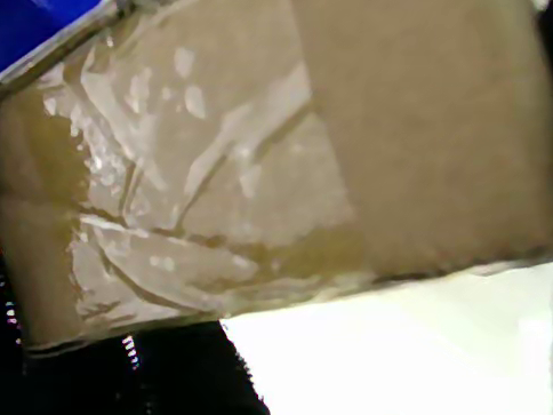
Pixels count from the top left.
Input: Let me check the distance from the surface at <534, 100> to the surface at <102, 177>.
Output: Roughly 56 mm.
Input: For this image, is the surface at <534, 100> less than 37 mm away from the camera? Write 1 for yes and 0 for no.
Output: 0
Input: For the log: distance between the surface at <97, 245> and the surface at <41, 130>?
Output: Roughly 20 mm.
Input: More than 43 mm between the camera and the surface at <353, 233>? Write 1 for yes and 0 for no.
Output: 1
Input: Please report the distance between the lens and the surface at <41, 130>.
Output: Roughly 94 mm.
